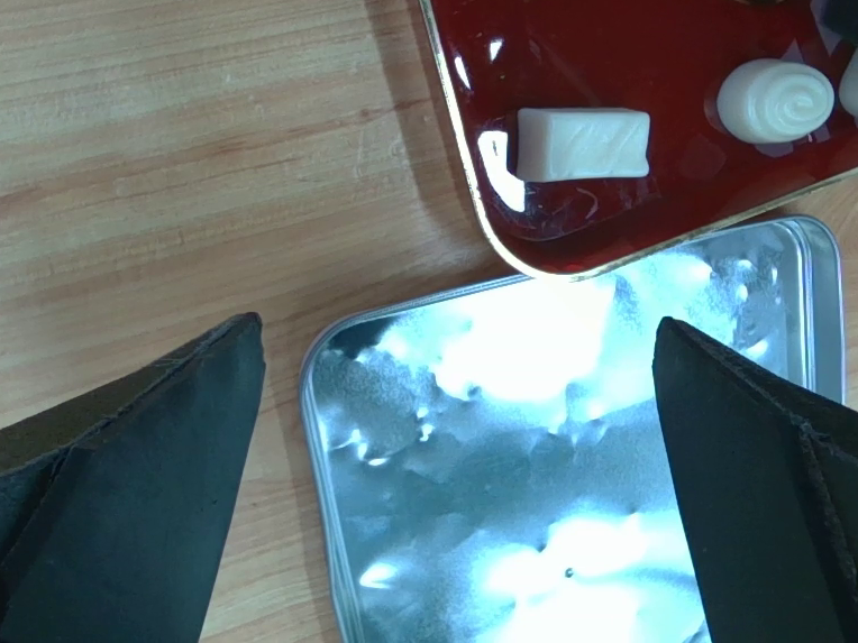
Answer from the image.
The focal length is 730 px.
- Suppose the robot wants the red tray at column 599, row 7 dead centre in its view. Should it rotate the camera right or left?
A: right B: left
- A: right
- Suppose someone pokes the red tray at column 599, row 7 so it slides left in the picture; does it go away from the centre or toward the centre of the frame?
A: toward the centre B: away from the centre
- A: toward the centre
